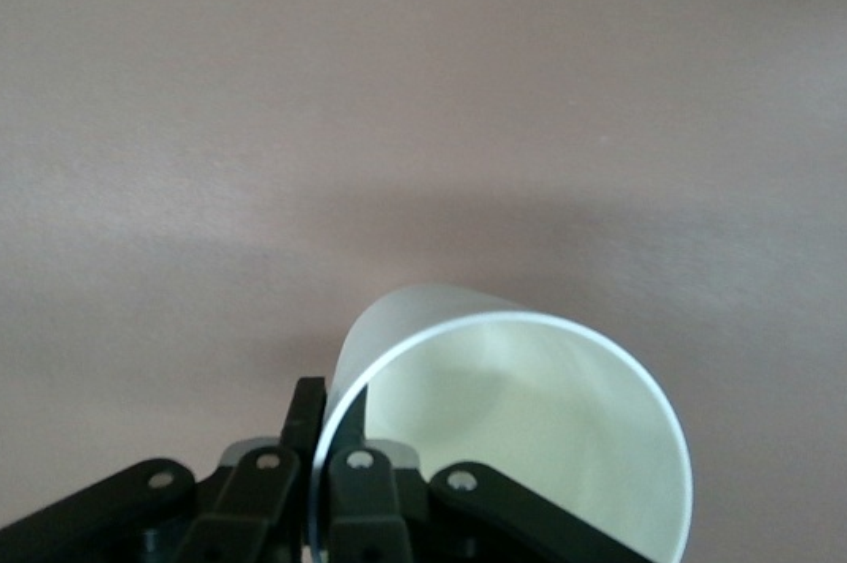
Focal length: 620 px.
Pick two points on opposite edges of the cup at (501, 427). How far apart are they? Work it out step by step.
Physical span ≈ 7.6 cm
Opposite edges: (324, 429), (680, 426)
Span in pixels = √((680 − 324)² + (429 − 426)²) = 356 px
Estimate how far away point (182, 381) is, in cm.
27.5
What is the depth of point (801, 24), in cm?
28.8
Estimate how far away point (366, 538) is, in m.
0.091
